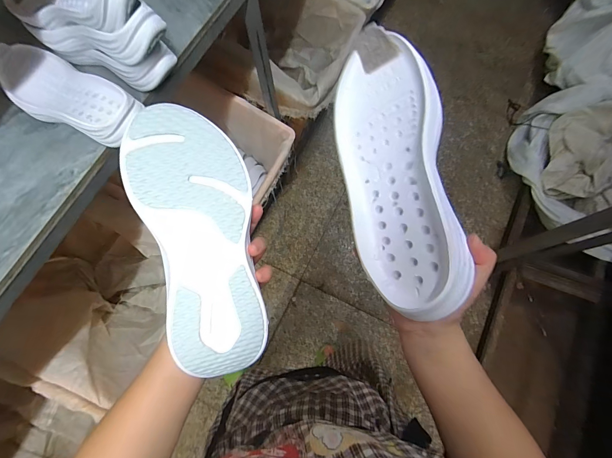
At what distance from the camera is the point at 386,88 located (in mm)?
307

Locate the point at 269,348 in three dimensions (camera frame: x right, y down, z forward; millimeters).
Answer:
(-155, 506, 1267)

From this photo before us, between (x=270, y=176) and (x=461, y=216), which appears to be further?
(x=461, y=216)

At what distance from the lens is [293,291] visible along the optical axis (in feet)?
4.353

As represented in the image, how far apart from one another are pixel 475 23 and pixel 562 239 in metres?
1.487

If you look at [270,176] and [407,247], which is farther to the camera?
[270,176]

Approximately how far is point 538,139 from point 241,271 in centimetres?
164.5

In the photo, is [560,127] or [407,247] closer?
[407,247]

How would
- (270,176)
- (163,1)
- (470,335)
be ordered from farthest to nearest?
(470,335)
(270,176)
(163,1)

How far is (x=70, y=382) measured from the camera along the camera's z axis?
75.9cm

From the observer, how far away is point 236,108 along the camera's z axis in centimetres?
100.0

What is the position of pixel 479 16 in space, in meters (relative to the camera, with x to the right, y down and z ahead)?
(1.046, -1.283, 1.814)

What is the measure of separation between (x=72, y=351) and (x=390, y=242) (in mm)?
913

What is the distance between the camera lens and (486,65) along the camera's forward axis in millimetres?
1744

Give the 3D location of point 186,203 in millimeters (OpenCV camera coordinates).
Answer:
(-109, -23, 273)

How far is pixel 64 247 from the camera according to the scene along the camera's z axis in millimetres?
1021

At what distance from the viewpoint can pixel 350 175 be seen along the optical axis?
306 mm

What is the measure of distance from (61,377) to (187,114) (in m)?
0.838

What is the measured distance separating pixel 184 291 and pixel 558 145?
1642 millimetres

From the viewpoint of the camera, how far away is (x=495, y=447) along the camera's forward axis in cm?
27.5

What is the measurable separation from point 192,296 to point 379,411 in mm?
298

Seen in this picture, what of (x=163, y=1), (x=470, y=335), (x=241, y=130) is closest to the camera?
(x=163, y=1)

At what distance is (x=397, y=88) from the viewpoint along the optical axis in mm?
300
